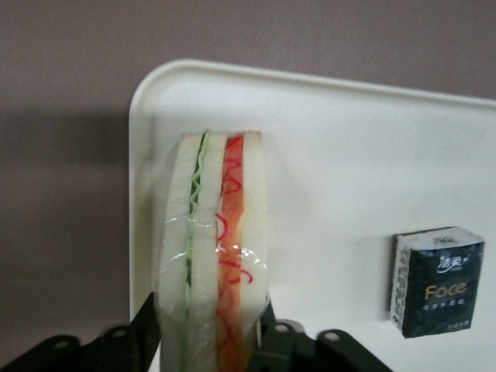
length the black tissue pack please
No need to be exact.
7 centimetres
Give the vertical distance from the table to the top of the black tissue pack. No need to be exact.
4 centimetres
